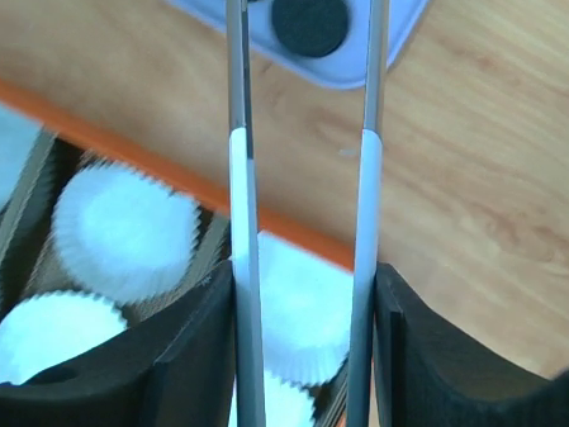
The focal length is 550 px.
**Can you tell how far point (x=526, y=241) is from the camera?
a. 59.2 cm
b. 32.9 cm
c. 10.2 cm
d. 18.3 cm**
b

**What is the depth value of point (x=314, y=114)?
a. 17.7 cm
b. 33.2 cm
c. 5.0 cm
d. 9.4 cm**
b

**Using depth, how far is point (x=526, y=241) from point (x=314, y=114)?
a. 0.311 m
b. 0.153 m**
b

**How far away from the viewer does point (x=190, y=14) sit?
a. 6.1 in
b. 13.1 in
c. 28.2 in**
b

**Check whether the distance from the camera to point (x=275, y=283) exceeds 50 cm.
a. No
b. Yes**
a

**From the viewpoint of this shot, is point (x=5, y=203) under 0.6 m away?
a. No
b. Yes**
b

